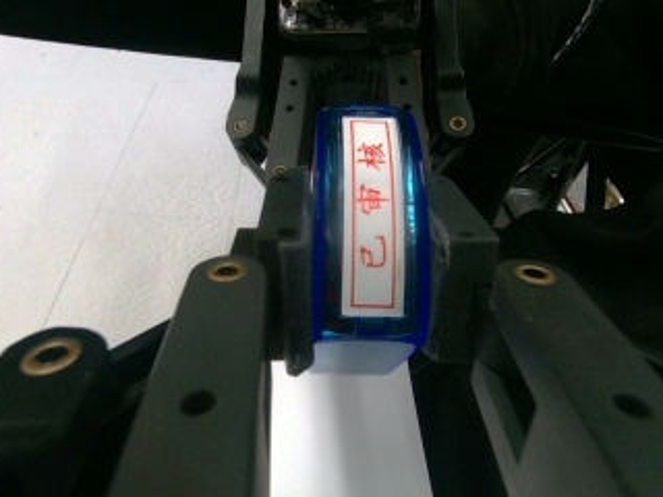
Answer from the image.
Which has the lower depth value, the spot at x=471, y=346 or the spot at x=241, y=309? the spot at x=241, y=309
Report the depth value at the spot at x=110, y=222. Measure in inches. 11.8 inches
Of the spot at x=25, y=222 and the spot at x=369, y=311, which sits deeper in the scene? the spot at x=25, y=222
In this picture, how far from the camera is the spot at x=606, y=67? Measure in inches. 13.3 inches
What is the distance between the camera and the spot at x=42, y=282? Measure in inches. 10.2 inches
